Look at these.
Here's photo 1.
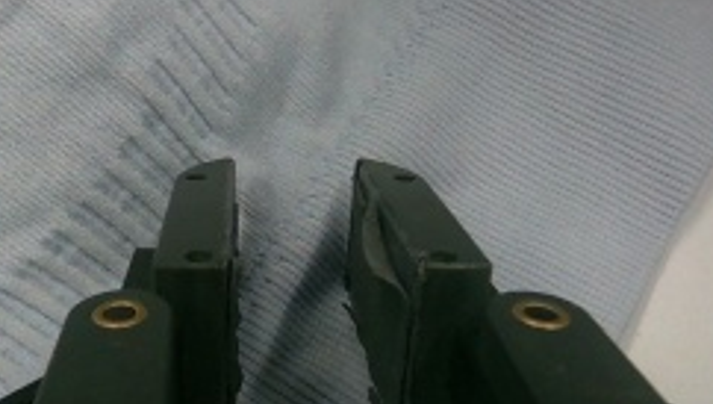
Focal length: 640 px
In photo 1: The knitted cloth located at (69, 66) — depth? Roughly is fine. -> 0.10 m.
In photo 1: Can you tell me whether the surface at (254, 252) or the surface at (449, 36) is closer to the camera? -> The surface at (254, 252).
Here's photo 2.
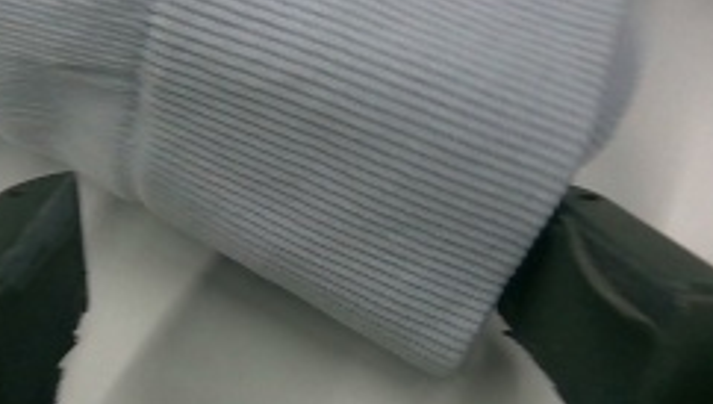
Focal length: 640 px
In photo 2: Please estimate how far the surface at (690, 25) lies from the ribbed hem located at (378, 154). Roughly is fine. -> 0.13 m.
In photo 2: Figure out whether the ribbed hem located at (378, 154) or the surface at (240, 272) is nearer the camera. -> The ribbed hem located at (378, 154).
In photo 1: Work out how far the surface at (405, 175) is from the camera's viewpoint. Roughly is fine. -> 0.09 m.
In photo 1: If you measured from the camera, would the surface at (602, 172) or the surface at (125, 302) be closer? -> The surface at (125, 302).
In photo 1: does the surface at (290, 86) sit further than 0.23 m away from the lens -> Nope.
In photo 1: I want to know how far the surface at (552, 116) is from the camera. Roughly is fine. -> 0.12 m.
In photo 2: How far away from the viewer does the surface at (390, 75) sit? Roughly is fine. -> 0.09 m.
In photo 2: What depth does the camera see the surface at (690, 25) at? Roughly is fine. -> 0.18 m.
